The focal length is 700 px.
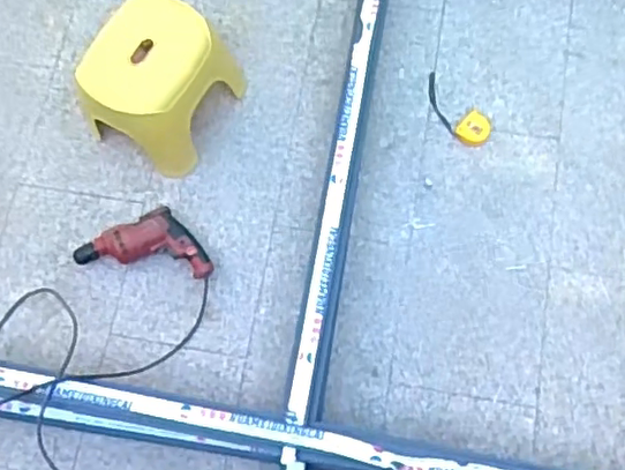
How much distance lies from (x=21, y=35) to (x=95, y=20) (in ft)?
0.610

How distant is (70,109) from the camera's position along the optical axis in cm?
164.7

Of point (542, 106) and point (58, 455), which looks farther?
point (542, 106)

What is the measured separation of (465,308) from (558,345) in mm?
201

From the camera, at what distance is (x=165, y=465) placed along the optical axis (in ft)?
4.536

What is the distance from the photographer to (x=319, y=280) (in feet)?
4.263

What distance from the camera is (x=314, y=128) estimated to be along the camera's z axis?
159.8 centimetres

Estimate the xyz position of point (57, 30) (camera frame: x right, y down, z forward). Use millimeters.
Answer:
(-624, -498, 1712)

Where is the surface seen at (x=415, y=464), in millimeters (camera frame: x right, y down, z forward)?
(177, 394, 1192)

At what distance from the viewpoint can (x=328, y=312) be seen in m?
1.293

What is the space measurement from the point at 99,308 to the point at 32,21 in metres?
0.765

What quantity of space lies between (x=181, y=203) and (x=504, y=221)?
2.326ft

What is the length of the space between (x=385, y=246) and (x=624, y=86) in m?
0.700

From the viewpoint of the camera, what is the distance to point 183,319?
4.792ft

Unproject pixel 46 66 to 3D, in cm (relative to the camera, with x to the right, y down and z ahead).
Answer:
(-64.1, -40.6, 168.9)

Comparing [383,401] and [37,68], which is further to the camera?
[37,68]

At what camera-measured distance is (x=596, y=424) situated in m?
1.370

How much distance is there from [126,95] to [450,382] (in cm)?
88.1

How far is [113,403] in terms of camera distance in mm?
1245

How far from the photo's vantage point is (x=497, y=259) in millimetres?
1481

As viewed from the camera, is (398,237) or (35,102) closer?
(398,237)
